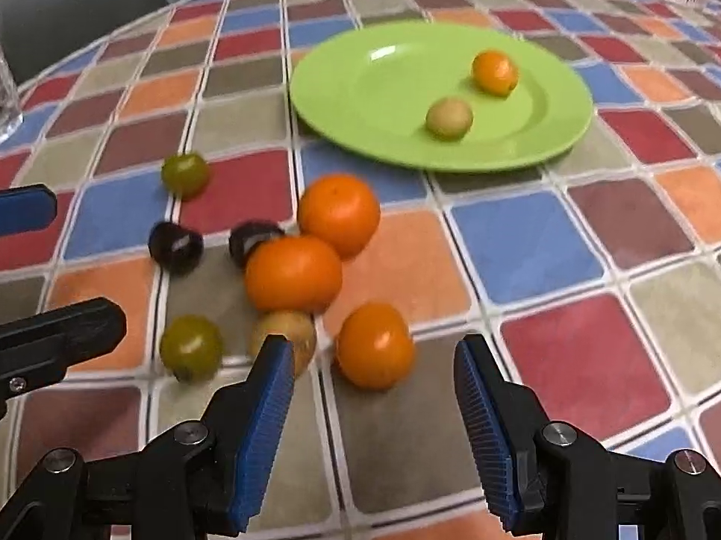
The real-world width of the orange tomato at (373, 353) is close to 3.0 centimetres.
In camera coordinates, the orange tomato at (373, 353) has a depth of 16.3 centimetres.
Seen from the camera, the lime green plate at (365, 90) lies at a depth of 33.4 centimetres.
